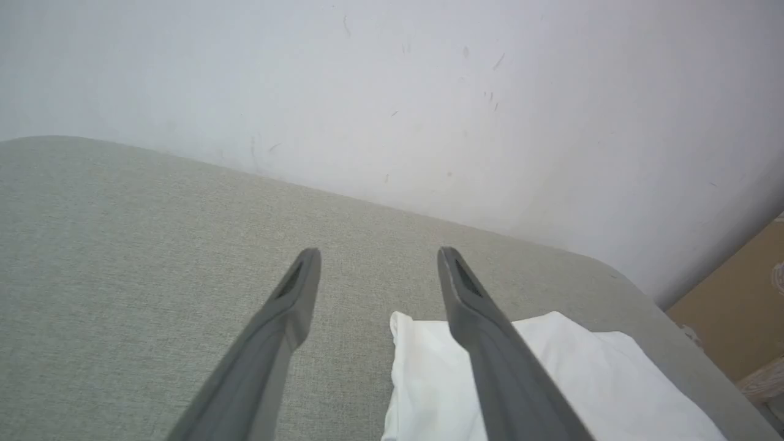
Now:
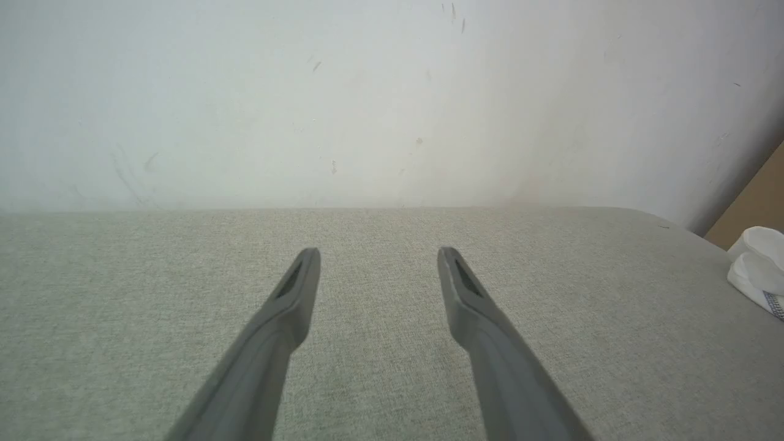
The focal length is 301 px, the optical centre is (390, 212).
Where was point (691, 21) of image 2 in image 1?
[678, 130]
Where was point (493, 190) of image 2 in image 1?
[496, 221]
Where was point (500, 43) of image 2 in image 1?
[520, 121]
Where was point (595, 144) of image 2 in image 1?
[584, 205]
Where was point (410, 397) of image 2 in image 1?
[414, 293]
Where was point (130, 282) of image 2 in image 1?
[287, 215]
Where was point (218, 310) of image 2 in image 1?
[331, 238]
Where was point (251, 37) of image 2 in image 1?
[360, 88]
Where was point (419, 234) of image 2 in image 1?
[434, 232]
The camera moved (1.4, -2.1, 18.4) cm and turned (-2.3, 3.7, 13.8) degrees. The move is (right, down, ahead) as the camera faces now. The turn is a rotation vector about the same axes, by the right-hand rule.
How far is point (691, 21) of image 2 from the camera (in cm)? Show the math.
Match in image 1: (678, 130)
Lens distortion: too large to triangulate
Depth by eye ≈ 46.7 cm
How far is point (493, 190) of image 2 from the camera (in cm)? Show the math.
Match in image 1: (496, 221)
Lens distortion: small
Corrected for the turn = (496, 221) rotated by (2.3, -3.7, -13.8) degrees = (473, 186)
Shift in x = 473 − 493 = -20 px
Pixels from centre = 473 − 390 = 83 px
Depth = (focal length × move right − pixels from centre × move ahead) / shift = (301 × 1.4 − 83 × 18.4) / (-20) = (421.4 − 1527.2) / (-20) = -1105.8 / (-20) = 55.3 cm
